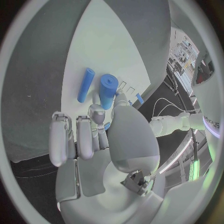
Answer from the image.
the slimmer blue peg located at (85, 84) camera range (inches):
3.5
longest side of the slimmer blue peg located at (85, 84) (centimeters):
5.0
